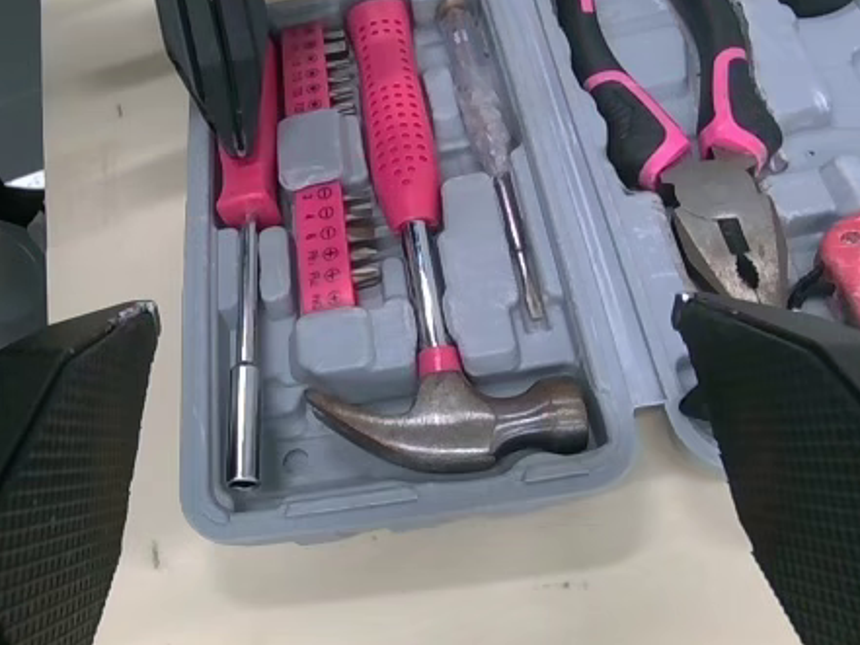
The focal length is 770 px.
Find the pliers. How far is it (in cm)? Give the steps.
Location: (726, 227)
Edge pixels: (609, 159), (764, 101)
Size in the image = sqrt((764 - 609)**2 + (159 - 101)**2) = 165 px
Physical size ~ 4.9 cm
Distance from the camera = focal length * physical size / size in the image = 770 * 4.9 / 165 = 22.9 cm
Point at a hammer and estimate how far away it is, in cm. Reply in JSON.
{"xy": [453, 427], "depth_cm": 19.6}
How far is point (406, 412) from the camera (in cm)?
20.3
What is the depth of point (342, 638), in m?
0.185
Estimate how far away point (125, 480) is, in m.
0.087
